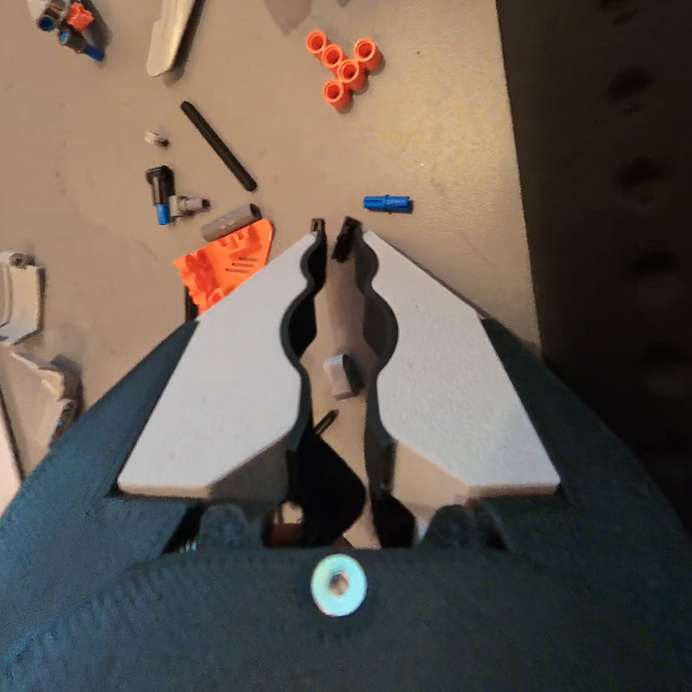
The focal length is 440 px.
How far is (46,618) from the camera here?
0.055m

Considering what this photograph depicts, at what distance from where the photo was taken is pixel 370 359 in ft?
0.518

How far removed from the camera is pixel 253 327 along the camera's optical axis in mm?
93

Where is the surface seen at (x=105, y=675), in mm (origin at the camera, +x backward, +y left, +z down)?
(-48, 23, 31)

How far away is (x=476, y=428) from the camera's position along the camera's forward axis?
7.5cm

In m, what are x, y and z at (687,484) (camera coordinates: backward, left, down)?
(-0.112, -0.082, 0.032)

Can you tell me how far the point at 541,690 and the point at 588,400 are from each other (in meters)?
0.086

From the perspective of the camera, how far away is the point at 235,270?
0.552ft

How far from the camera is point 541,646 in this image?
0.050 metres

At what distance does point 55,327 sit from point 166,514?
193mm

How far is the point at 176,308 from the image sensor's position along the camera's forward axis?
185mm

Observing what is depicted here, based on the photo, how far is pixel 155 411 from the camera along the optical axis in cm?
7.7

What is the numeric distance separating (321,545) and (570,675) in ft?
0.472

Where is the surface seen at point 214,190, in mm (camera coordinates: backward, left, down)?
(-167, 53, -63)

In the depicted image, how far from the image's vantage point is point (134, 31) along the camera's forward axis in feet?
0.542
